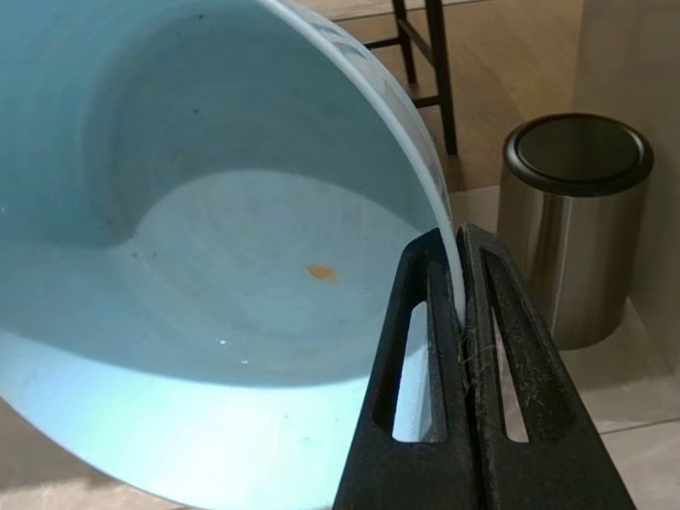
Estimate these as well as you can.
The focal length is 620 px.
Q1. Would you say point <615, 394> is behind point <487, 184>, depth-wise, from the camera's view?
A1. Nope

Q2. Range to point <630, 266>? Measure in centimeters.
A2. 88.0 centimeters

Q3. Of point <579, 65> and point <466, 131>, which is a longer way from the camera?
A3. Point <466, 131>

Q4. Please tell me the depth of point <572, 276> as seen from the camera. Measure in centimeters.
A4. 86.1 centimeters

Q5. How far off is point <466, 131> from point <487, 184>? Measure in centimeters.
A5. 22.7 centimeters

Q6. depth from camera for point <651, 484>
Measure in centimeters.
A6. 77.6 centimeters

